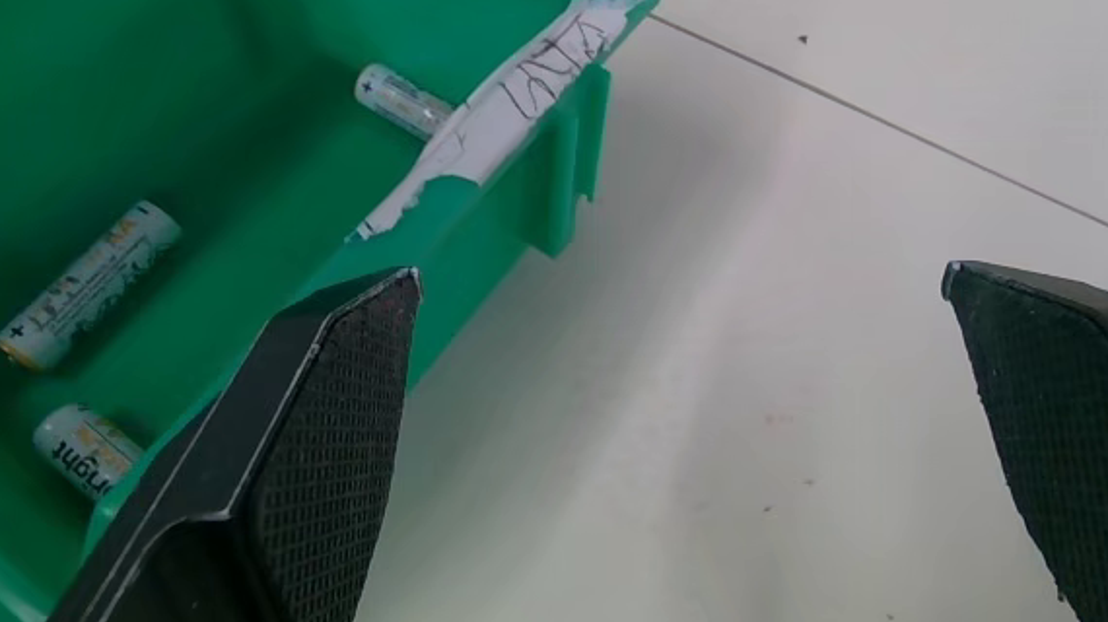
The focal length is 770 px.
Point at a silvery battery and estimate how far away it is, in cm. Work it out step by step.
Location: (37, 339)
Edges: (68, 266), (109, 307)
Span in pixels = sqrt((109 - 68)^2 + (307 - 266)^2) = 58 px
Real span: about 1.6 cm
Distance = focal length * real span / span in pixels = 770 * 1.6 / 58 = 21.2 cm
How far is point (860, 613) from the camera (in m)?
0.176
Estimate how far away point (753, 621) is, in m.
0.177
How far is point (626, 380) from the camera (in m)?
0.208
